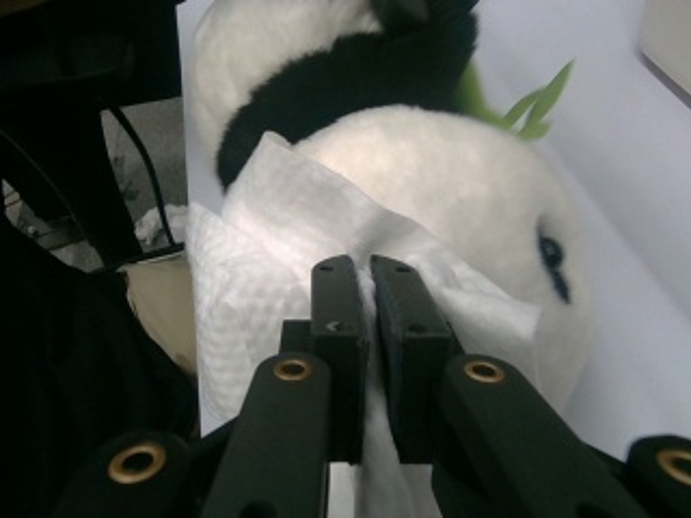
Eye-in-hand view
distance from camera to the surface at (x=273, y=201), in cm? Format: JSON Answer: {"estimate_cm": 12.0}
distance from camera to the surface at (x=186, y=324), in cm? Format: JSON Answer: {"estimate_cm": 39.0}
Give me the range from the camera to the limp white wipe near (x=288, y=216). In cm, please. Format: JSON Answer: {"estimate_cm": 11.9}
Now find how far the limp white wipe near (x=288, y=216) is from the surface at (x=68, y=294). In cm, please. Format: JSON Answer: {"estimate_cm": 33.8}
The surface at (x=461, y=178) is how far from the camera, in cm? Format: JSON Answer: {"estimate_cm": 14.5}
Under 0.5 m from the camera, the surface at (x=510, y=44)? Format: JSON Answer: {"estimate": true}
